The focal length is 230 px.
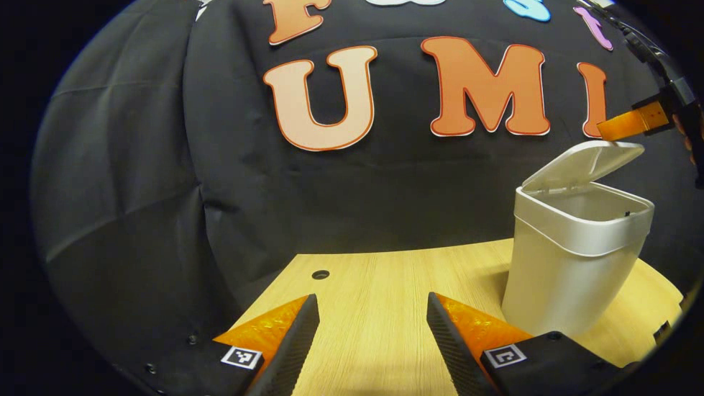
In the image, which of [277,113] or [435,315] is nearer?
[435,315]

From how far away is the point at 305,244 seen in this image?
2.234 feet

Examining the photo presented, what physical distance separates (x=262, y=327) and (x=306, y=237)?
1.913 feet

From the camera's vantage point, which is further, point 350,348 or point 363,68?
point 363,68

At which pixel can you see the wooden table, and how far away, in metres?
(378, 368), 0.279 metres

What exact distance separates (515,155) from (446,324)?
577mm

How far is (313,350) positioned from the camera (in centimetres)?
33.7

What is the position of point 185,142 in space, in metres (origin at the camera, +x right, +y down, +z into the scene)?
(-0.493, -0.181, 0.531)

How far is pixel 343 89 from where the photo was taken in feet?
1.622

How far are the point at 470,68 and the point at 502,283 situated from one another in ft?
1.936

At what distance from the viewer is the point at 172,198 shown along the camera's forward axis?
19.05 inches

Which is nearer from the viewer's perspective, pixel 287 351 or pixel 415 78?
pixel 287 351

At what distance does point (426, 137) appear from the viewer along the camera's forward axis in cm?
51.3

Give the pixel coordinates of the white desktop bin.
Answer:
(572, 266)

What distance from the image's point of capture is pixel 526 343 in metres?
0.056

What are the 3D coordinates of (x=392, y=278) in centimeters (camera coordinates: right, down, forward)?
(9.9, 23.0, 54.1)

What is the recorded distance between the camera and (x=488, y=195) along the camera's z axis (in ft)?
1.757

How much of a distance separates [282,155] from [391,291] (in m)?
0.479

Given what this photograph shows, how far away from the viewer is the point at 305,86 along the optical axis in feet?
1.651
